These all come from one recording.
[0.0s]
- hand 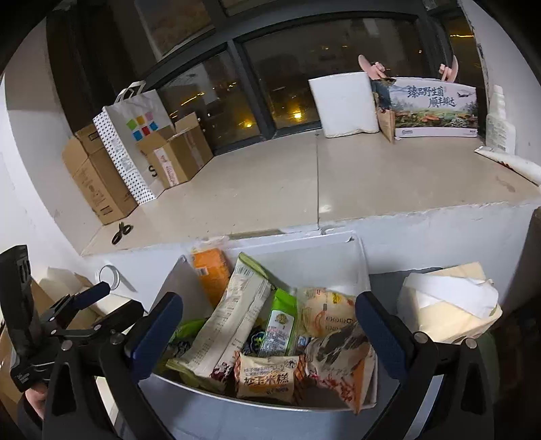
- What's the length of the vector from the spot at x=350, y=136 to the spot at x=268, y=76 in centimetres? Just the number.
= 37.7
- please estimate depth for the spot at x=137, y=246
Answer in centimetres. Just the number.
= 41.8
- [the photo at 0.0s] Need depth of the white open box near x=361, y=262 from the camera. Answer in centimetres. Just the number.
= 22.4
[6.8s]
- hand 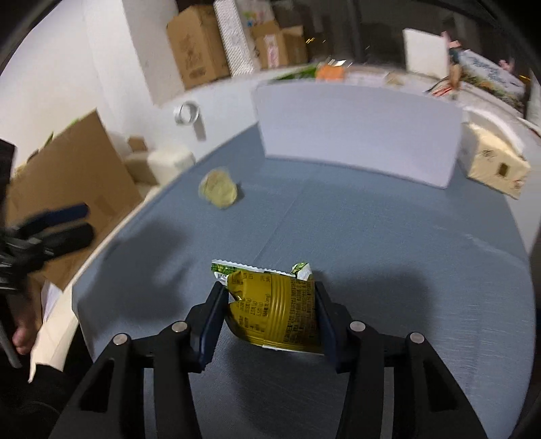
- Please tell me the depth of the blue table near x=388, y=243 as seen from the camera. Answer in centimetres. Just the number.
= 16.7
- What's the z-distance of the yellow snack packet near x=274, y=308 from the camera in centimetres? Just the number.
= 9.6
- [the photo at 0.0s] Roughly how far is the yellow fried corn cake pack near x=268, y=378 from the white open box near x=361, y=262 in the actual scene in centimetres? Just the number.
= 16.4
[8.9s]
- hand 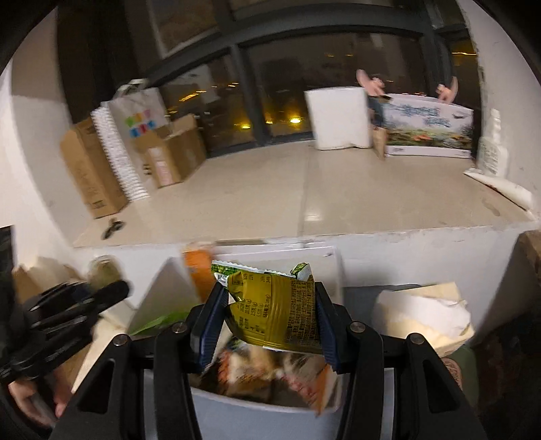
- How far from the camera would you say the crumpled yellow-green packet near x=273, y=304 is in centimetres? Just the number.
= 9.7
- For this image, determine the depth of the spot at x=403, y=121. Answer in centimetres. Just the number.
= 37.1
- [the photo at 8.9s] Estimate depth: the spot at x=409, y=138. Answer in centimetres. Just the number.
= 39.4
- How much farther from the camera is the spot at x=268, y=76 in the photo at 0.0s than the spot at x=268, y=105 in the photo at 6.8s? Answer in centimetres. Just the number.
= 33.1
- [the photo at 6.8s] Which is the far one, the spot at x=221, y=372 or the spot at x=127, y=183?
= spot at x=127, y=183
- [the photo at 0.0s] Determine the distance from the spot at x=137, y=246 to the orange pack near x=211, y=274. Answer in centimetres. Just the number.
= 24.4
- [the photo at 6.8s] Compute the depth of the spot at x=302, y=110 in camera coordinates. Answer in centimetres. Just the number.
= 23.4
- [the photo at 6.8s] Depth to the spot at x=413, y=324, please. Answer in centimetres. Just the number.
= 11.4
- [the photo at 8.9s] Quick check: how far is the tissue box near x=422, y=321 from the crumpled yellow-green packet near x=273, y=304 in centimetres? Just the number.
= 18.8
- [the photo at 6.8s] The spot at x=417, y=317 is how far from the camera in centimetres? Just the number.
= 11.7
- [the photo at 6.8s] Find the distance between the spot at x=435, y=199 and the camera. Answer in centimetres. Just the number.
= 19.0
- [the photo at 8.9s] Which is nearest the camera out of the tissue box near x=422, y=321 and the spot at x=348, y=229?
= tissue box near x=422, y=321
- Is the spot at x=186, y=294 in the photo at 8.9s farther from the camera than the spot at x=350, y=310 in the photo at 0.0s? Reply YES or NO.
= YES
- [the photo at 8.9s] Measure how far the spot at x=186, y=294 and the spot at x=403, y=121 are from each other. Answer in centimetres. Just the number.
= 63.0
